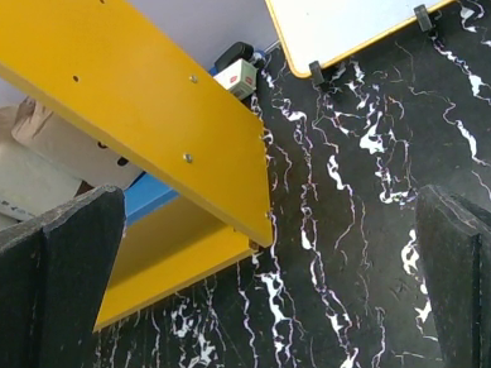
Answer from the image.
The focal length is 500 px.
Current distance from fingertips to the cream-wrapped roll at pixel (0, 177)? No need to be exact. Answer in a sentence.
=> From the fingertips, the distance to the cream-wrapped roll at pixel (0, 177) comes to 446 millimetres.
